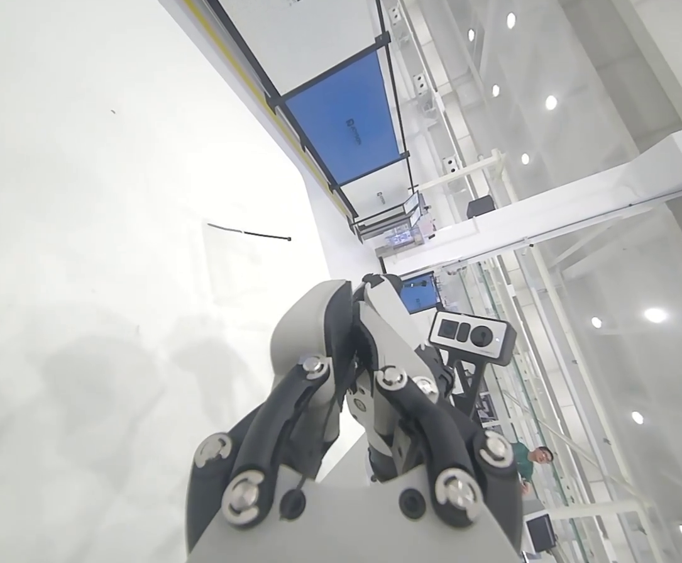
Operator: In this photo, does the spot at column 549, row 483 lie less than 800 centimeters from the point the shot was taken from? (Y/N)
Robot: Y
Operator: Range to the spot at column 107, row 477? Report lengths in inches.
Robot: 6
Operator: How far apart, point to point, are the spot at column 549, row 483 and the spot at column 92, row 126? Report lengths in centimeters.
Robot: 569
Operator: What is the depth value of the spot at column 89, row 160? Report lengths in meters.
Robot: 0.21
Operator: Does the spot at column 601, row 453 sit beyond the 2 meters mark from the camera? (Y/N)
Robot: Y
